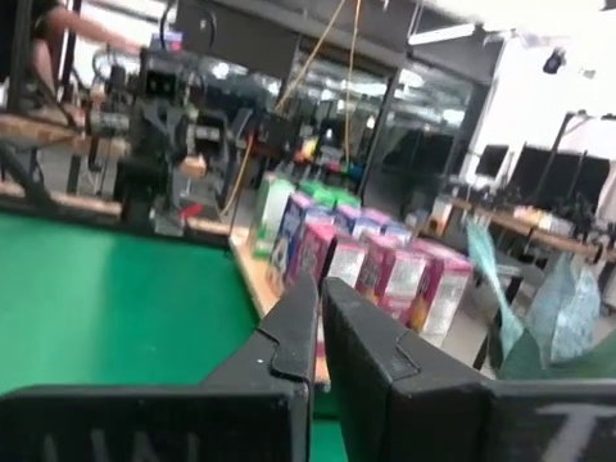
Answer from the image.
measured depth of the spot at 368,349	6.8cm
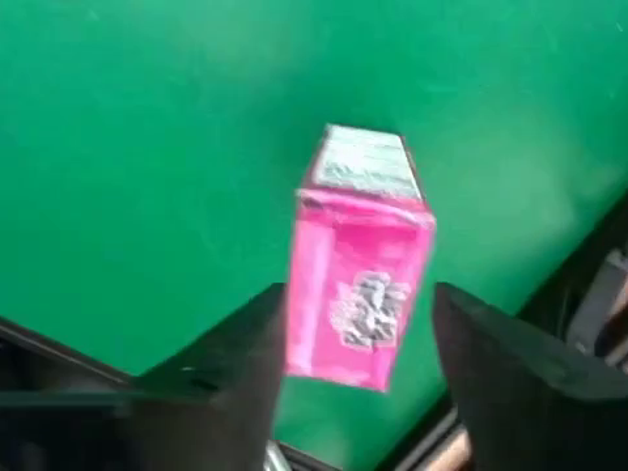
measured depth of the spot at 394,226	12.6cm
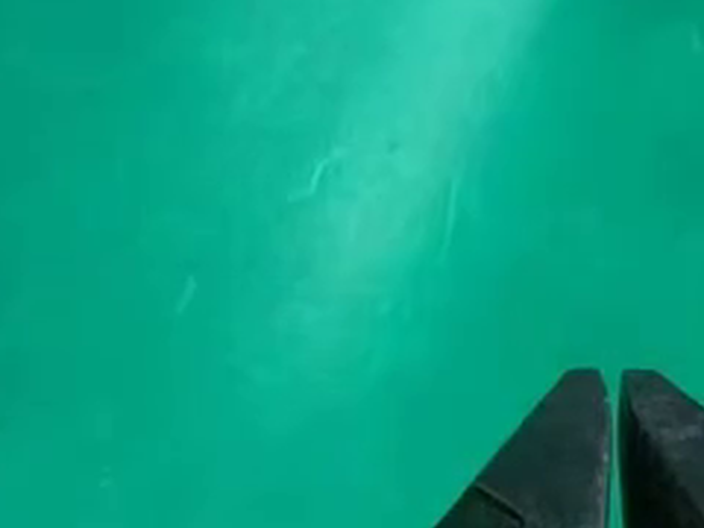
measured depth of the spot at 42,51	38.9cm
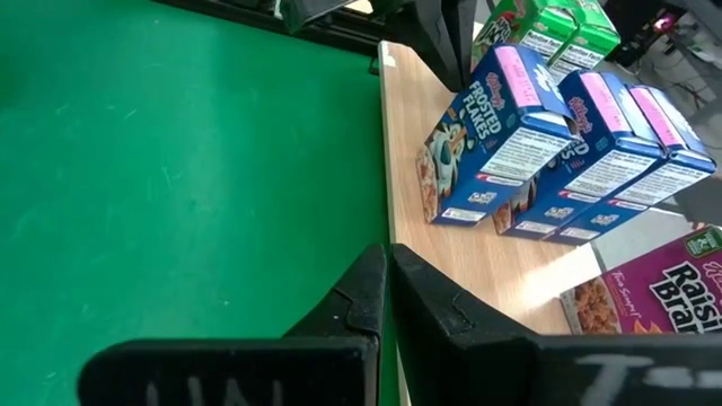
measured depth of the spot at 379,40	47.1cm
